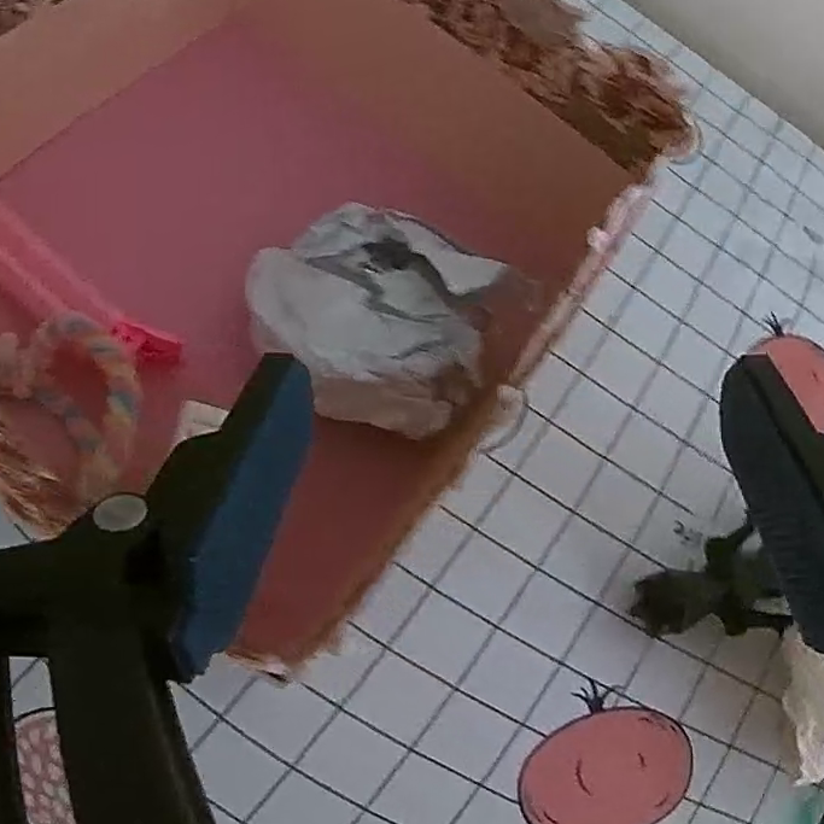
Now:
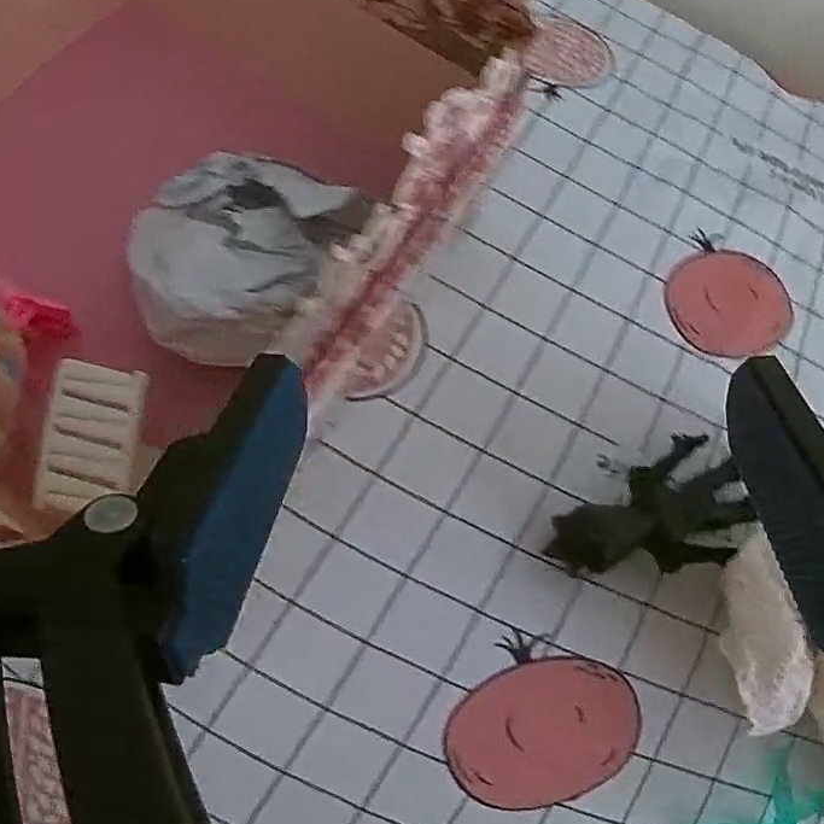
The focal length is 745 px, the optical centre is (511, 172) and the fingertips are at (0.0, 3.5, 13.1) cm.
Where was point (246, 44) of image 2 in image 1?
[364, 84]
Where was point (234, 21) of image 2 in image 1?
[356, 59]
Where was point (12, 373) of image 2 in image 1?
[127, 407]
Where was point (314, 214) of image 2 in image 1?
[468, 290]
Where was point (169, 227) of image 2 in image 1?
[301, 276]
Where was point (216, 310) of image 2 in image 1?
[355, 372]
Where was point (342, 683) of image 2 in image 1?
[428, 726]
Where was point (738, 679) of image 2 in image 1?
[797, 736]
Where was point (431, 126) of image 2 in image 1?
[609, 220]
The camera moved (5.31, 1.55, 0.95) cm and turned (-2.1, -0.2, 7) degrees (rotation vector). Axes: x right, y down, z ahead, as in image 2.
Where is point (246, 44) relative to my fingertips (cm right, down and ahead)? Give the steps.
Same point in image 1: (364, 84)
Lens distortion: too large to triangulate
Estimated depth ≈ 33.8 cm
Right of the camera ≈ -12.7 cm
Down from the camera ≈ -6.2 cm
From the fingertips = (right, down, depth) - fingertips = (-12.7, -6.2, 33.8) - (0.0, 3.5, 13.1) = (-12.7, -9.7, 20.7) cm
Between the fingers? no
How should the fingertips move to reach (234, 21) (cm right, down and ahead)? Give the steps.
Same point in image 1: (356, 59)
Lens distortion: too large to triangulate
Estimated depth ≈ 33.2 cm
Right of the camera ≈ -13.2 cm
Down from the camera ≈ -7.2 cm
From the fingertips = (right, down, depth) - fingertips = (-13.2, -7.2, 33.2) - (0.0, 3.5, 13.1) = (-13.2, -10.7, 20.1) cm
Between the fingers? no
